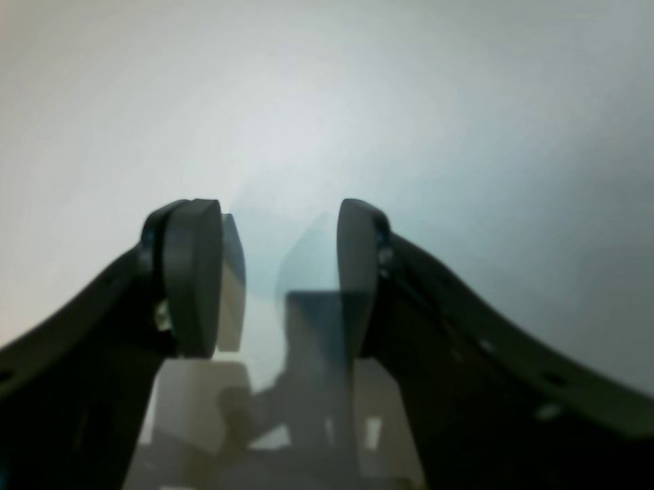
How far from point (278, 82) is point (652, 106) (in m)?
0.136

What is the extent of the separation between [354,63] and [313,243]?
0.225 feet

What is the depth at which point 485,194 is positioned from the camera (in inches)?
5.54

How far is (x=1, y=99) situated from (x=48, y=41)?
2.9cm

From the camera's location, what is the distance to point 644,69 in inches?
5.59

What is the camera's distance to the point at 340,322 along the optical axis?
0.454 ft

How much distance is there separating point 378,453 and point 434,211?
0.298 feet

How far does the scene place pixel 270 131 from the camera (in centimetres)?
13.8

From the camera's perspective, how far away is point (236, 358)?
13.6cm

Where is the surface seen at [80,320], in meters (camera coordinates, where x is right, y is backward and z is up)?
(-0.044, -0.064, -0.014)

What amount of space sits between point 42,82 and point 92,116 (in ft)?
0.078

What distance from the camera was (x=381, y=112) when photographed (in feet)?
0.459

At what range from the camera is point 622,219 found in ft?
0.463

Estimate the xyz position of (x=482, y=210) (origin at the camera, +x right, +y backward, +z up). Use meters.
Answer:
(0.056, -0.141, 0.012)

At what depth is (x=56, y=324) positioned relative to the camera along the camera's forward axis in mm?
62

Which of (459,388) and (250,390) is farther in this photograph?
(250,390)

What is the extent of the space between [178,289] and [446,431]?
0.060 metres

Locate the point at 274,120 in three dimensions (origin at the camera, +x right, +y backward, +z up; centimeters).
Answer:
(-2.0, -13.8, 4.6)

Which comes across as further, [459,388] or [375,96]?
[375,96]

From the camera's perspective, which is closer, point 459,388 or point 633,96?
point 459,388

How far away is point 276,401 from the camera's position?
137mm
